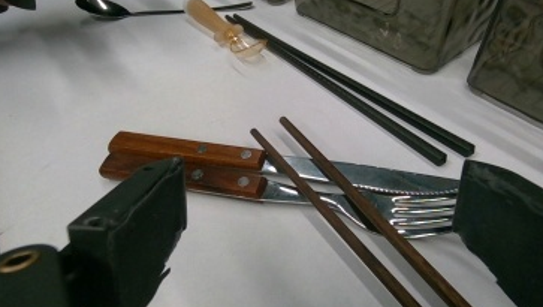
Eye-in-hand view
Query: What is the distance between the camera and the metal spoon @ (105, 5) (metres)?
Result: Roughly 0.339 metres
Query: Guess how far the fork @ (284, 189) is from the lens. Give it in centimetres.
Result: Roughly 16.8 centimetres
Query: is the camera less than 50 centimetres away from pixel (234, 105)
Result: Yes
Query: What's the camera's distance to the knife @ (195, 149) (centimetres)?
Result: Roughly 18.8 centimetres
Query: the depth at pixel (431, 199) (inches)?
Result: Roughly 6.1 inches
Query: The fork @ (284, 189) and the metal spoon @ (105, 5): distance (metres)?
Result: Roughly 0.300 metres
